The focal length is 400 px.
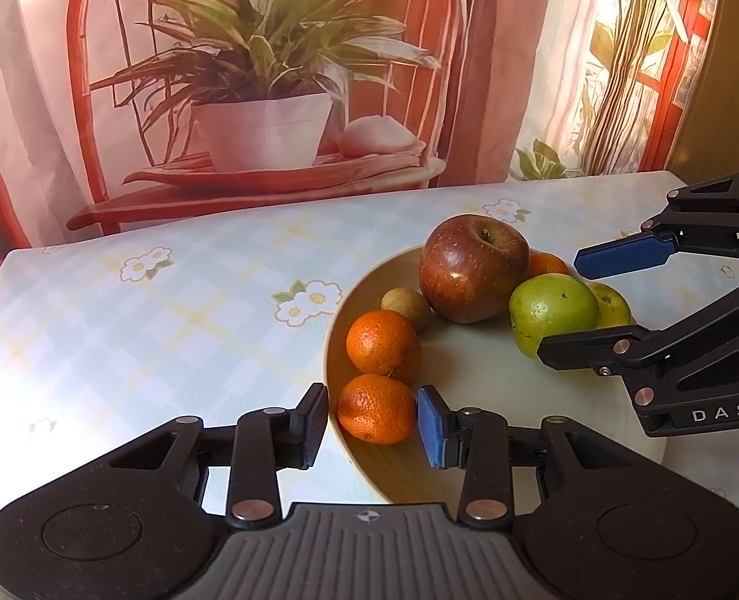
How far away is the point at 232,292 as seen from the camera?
0.255 metres

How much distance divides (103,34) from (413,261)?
1.148ft

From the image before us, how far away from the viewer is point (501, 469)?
0.074 m

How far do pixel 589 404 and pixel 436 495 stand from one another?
106 millimetres

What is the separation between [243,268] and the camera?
0.272 metres

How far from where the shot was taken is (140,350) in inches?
8.56

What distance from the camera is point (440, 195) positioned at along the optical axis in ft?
1.164

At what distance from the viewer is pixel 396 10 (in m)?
0.312

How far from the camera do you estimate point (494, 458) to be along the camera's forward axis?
0.079 meters

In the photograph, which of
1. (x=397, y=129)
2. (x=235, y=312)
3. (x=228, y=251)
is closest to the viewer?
(x=235, y=312)

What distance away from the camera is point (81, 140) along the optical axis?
310 mm

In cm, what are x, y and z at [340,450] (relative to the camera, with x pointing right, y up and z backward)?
(-1.4, -7.4, -18.4)

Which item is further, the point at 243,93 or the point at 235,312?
the point at 243,93

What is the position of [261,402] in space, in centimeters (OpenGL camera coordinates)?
(-5.7, -5.4, -20.1)

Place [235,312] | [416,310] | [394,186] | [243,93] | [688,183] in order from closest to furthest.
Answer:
[416,310]
[235,312]
[243,93]
[394,186]
[688,183]

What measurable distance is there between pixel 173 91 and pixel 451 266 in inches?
12.47

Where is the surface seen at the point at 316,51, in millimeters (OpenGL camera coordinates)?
(-51, 238, -323)

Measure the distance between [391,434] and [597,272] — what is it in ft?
0.451

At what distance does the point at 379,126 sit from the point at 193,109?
19.8 cm

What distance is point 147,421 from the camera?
185 millimetres

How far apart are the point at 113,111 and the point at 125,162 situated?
0.209 feet

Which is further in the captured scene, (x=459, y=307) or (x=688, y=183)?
(x=688, y=183)

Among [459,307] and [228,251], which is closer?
[459,307]
